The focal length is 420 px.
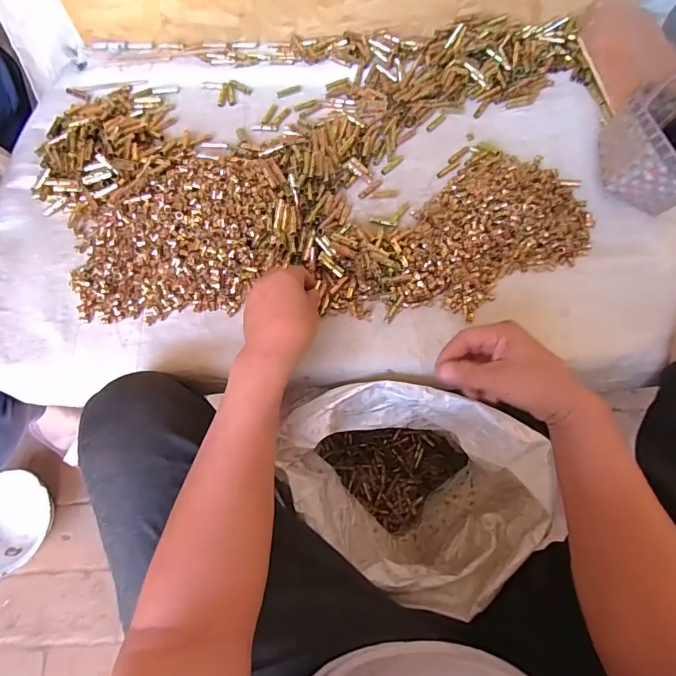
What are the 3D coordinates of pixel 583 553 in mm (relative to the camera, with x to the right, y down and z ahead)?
(218, 190, 393)

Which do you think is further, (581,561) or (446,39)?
(446,39)

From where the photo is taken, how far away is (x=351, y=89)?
26.70 inches

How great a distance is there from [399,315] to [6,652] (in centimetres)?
90.7

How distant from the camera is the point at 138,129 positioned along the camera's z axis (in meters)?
0.625

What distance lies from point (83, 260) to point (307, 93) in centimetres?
43.5

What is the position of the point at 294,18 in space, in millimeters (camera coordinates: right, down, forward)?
(-71, -517, 656)

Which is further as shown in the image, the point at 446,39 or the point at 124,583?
the point at 446,39

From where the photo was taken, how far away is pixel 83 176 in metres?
0.587

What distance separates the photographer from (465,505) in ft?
2.284

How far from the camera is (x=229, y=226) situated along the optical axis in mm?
528

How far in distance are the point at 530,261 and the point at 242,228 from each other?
377 mm

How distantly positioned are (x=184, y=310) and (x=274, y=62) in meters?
0.462

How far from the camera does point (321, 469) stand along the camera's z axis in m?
0.543

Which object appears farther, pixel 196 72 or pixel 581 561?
pixel 196 72

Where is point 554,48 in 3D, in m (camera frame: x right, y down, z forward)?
(0.356, -0.478, 0.678)

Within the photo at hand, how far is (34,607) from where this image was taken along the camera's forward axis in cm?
79.0

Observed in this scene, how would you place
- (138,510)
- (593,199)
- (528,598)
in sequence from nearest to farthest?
(138,510) → (528,598) → (593,199)

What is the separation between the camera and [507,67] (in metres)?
0.682

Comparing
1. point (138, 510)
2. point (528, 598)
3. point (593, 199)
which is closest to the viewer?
point (138, 510)

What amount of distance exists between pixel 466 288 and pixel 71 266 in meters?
0.517

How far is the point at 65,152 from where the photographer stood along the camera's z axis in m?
0.595

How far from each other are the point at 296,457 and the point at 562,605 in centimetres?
31.1
